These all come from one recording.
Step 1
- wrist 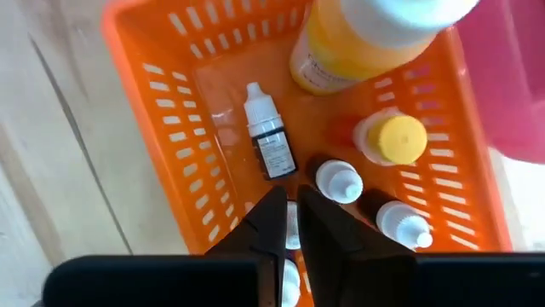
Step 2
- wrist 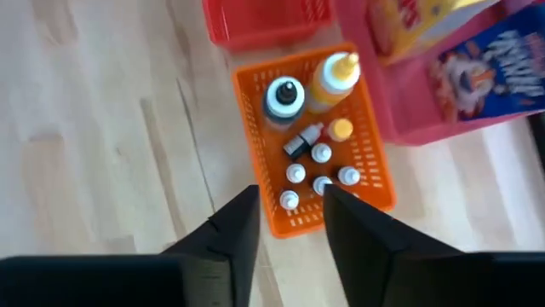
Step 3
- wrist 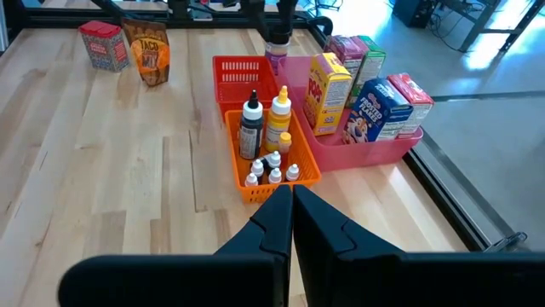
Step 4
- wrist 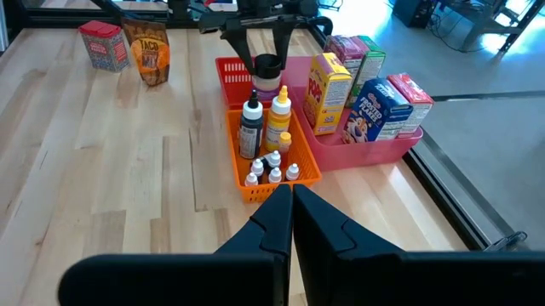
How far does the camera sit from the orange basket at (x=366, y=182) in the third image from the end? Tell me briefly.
274 mm from the camera.
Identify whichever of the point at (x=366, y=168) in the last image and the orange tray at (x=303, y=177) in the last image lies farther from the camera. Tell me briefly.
The point at (x=366, y=168) in the last image, I'd say.
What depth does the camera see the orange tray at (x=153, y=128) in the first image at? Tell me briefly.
That's 95 mm.
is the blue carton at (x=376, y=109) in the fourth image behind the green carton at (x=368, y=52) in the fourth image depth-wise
no
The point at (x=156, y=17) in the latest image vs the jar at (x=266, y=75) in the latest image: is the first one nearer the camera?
no
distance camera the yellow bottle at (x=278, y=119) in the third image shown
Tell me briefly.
405 mm, roughly.
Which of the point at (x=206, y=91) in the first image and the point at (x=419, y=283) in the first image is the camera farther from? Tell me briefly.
That's the point at (x=206, y=91) in the first image.
